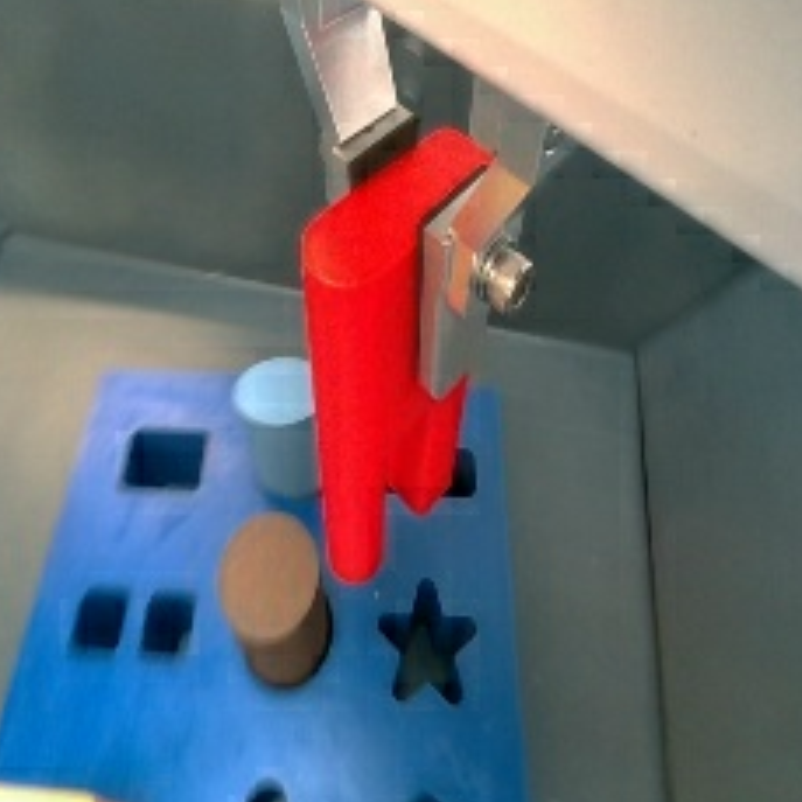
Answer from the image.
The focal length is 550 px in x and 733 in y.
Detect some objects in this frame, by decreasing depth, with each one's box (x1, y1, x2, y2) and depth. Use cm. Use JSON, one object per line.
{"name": "light blue cylinder", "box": [231, 357, 319, 497], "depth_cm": 24.7}
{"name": "brown cylinder", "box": [217, 511, 329, 686], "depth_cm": 21.1}

